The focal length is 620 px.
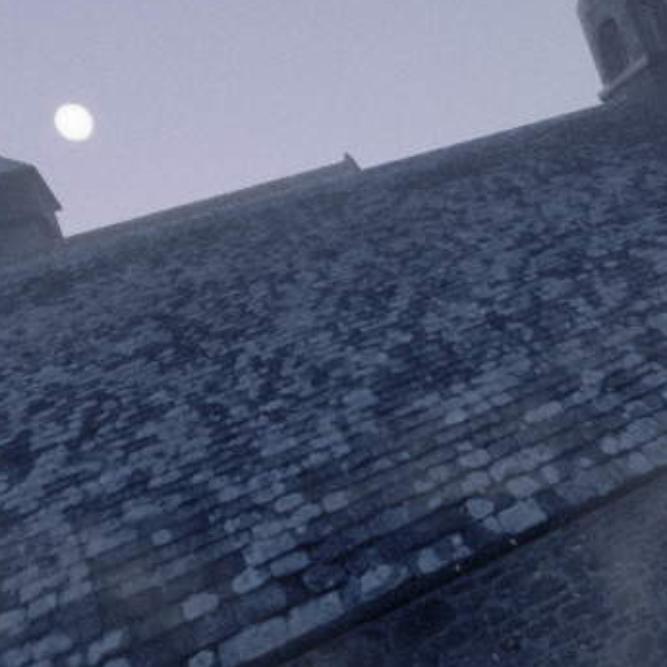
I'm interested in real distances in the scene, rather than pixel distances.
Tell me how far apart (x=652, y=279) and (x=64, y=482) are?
9.15m

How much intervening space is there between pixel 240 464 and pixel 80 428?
2.51 metres

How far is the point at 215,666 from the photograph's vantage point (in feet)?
19.7

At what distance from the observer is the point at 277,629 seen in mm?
6192

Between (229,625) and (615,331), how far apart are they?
21.6ft

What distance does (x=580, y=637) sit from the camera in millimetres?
6820

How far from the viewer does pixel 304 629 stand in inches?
242

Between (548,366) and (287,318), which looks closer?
(548,366)

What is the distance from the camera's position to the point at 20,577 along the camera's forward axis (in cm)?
705

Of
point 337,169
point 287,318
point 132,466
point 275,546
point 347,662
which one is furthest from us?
point 337,169

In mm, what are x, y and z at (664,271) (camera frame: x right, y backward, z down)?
(5477, -9850, -1007)

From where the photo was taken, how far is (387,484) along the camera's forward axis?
7363 millimetres

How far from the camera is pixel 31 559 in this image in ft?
23.6

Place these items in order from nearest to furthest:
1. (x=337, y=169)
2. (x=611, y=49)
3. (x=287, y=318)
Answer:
1. (x=287, y=318)
2. (x=611, y=49)
3. (x=337, y=169)

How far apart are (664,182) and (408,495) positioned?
29.4ft

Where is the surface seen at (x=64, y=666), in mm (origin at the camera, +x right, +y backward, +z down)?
(-2614, -6231, 3277)

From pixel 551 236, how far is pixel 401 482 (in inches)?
234

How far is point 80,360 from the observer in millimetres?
10018

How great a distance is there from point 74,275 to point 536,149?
10.1 metres

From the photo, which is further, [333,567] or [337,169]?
[337,169]

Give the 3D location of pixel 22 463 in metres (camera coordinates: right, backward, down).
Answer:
(-4.05, -8.42, 1.72)

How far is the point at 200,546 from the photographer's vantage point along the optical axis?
7.05 metres

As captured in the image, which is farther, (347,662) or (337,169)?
(337,169)
